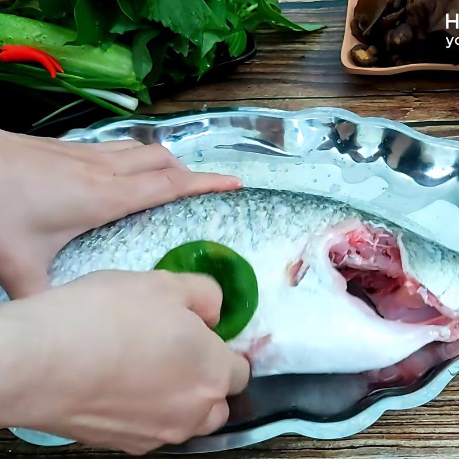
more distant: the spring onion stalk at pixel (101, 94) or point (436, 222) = the spring onion stalk at pixel (101, 94)
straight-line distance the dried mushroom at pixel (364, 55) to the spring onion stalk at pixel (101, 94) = 0.161 m
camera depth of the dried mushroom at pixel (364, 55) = 0.513 m
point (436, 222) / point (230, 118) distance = 0.129 m
